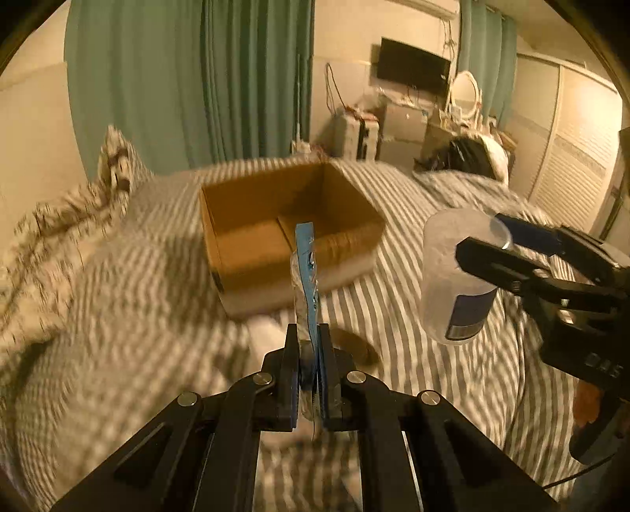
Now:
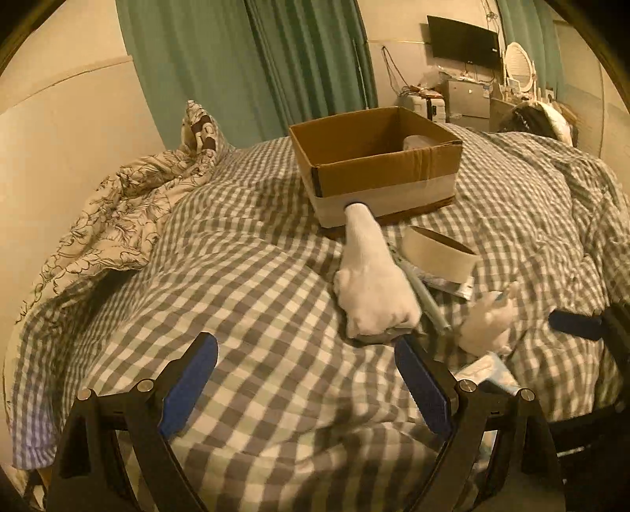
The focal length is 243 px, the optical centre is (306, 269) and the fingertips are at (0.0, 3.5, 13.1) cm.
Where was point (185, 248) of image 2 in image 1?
[97, 336]
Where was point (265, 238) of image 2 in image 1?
[173, 328]
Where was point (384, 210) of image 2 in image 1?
[293, 292]
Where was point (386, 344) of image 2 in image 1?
[288, 449]
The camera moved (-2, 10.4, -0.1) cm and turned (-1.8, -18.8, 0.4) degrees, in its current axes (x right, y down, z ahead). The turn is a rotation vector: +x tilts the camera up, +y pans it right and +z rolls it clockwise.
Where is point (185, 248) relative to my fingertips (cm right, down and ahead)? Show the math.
Same point in image 1: (97, 336)
Lens distortion: too large to triangulate
Depth by eye ~ 27.1 cm
Right of the camera ~ -14.8 cm
Down from the camera ~ -2.6 cm
From the fingertips = (right, down, depth) - fingertips = (-14.8, -2.6, 27.1) - (0.0, 3.5, 13.1) = (-14.8, -6.1, 14.0) cm
Would the fingertips close on that exact spot? no
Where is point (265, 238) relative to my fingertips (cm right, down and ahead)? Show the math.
Same point in image 1: (173, 328)
Lens distortion: significant, but it mostly cancels in the depth
Corrected for the turn = (173, 328) rotated by (1.8, 18.8, -0.4) degrees = (264, 315)
Parallax in y = 315 - 238 = 77 px
Pixels from centre = 315 - 269 = 46 px
Depth = (focal length * move down - pixels from centre * move ahead) / parallax = (243 * 10.4 - 46 * (-0.1)) / 77 = (2527.2 - (-4.6)) / 77 = 2531.8 / 77 = 32.9 cm
Right of the camera = (x - centre x) * depth / focal length = (265 - 306) * 32.9 / 243 = -5.6 cm
Down from the camera = (y - centre y) * depth / focal length = (238 - 269) * 32.9 / 243 = -4.2 cm
From the fingertips = (right, down, depth) - fingertips = (-5.6, -4.2, 32.9) - (0.0, 3.5, 13.1) = (-5.6, -7.7, 19.8) cm
Would the fingertips close on that exact spot? no
